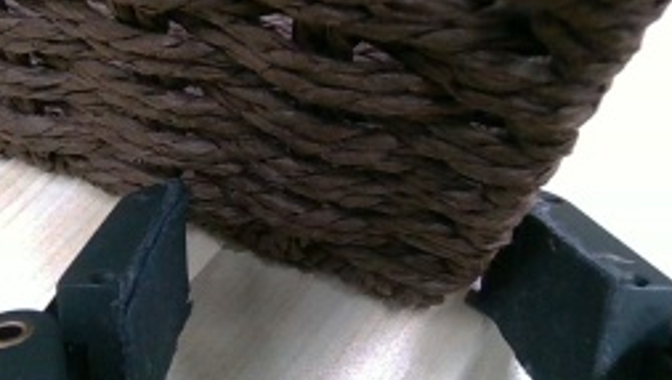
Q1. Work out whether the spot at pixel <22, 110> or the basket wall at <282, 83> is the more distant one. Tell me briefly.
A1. The spot at pixel <22, 110> is the more distant one.

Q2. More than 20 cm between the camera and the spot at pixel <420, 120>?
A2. No

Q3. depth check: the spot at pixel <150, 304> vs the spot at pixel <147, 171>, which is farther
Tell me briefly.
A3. The spot at pixel <147, 171> is further.

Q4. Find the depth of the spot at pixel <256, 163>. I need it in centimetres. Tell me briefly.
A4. That's 8.0 cm.

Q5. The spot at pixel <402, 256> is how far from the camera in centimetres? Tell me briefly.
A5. Roughly 8.6 cm from the viewpoint.

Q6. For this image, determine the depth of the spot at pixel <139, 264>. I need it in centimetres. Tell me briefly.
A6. Looks like 6.8 cm.

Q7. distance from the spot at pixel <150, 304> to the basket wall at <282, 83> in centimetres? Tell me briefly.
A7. They're about 3.2 cm apart.

